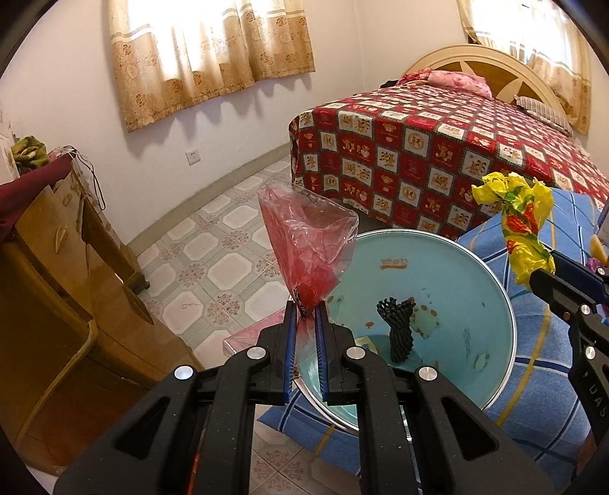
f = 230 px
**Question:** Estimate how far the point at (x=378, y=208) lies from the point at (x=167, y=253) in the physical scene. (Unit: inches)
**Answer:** 45.5 in

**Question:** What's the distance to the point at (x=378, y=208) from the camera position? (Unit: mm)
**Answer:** 880 mm

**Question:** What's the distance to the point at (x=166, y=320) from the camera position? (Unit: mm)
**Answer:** 891 mm

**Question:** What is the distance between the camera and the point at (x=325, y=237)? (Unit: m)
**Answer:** 0.095 m

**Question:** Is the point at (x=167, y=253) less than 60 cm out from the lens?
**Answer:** No

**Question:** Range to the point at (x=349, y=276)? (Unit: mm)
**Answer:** 280 mm

